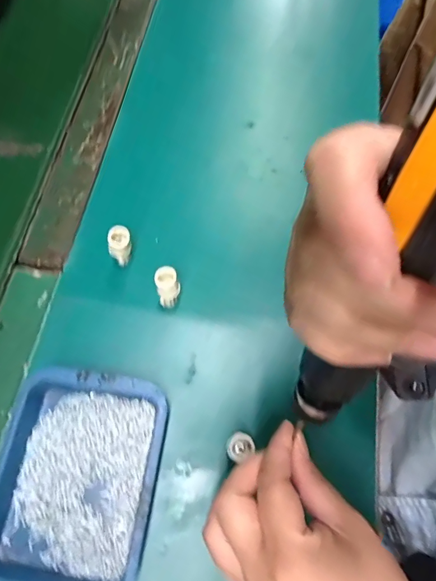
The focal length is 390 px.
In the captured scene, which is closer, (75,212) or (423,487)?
(423,487)

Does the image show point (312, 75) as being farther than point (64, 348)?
Yes

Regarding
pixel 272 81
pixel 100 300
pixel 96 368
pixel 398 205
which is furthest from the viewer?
pixel 272 81

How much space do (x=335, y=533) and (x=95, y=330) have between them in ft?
0.804

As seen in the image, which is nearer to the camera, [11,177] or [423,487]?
[423,487]

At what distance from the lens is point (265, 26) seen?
0.526 m

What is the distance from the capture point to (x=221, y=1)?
1.731 feet

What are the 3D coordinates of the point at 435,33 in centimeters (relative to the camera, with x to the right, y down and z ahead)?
(35.6, -42.0, 64.1)

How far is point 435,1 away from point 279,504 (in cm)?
76.5

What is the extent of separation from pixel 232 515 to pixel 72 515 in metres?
0.153

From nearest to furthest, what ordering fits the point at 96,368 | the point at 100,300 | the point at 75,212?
the point at 96,368, the point at 100,300, the point at 75,212

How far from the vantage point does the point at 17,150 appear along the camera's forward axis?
45.7cm

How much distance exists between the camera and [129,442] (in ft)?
1.049

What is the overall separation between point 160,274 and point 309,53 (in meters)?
0.393

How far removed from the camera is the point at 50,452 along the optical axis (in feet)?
1.023

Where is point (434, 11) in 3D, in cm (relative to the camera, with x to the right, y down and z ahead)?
(34.2, -44.2, 62.1)

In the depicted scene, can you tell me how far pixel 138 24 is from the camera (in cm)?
52.0

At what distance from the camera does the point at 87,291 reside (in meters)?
0.368

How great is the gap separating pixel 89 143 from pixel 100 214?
112mm

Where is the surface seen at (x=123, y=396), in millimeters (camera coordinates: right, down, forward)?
(-80, 89, 329)

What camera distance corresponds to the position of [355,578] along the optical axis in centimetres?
18.9

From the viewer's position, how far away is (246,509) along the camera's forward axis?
0.216m

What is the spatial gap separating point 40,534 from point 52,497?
25 millimetres
